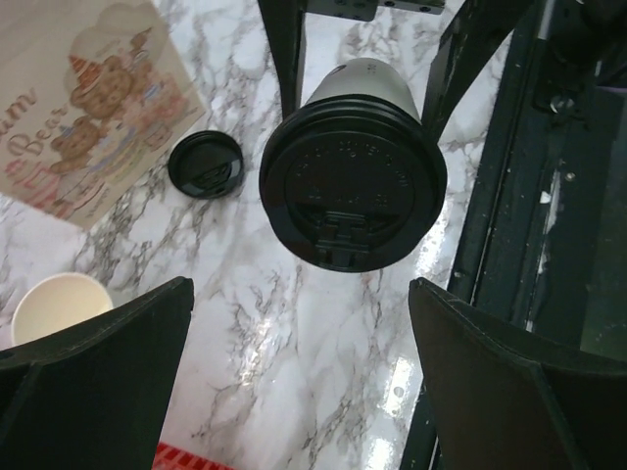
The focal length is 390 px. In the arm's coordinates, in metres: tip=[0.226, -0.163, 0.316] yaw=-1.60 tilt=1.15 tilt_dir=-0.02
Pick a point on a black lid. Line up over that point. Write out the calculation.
Black lid: at (206, 164)
Going straight down, the gripper lands at: (316, 327)
Gap right in the image: about -0.136 m
Gap up in the image: about 0.197 m
Image right, in the arm's axes = (cos(yaw), sin(yaw)) = (cos(-1.60), sin(-1.60)) = (-0.029, -1.000)
Image up, in the arm's axes = (-sin(yaw), cos(yaw)) = (1.000, -0.029)
Move = gap right * image right + gap up * image up = -0.136 * (-0.029, -1.000) + 0.197 * (1.000, -0.029) = (0.201, 0.130) m
Target = tip + move = (0.226, -0.163) + (0.201, 0.130) = (0.427, -0.033) m
Length of the move = sqrt(0.201^2 + 0.130^2) = 0.239 m
Lined up to begin with (within 0.02 m)? 0.239 >= 0.02, so no
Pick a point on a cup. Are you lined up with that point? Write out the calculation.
Cup: at (66, 299)
Going straight down, the gripper lands at: (316, 327)
Gap right in the image: about -0.235 m
Gap up in the image: about 0.021 m
Image right, in the arm's axes = (cos(yaw), sin(yaw)) = (cos(-1.60), sin(-1.60)) = (-0.029, -1.000)
Image up, in the arm's axes = (-sin(yaw), cos(yaw)) = (1.000, -0.029)
Move = gap right * image right + gap up * image up = -0.235 * (-0.029, -1.000) + 0.021 * (1.000, -0.029) = (0.028, 0.234) m
Target = tip + move = (0.226, -0.163) + (0.028, 0.234) = (0.254, 0.071) m
Length of the move = sqrt(0.028^2 + 0.234^2) = 0.236 m
Lined up (within 0.02 m)? 0.236 >= 0.02, so no
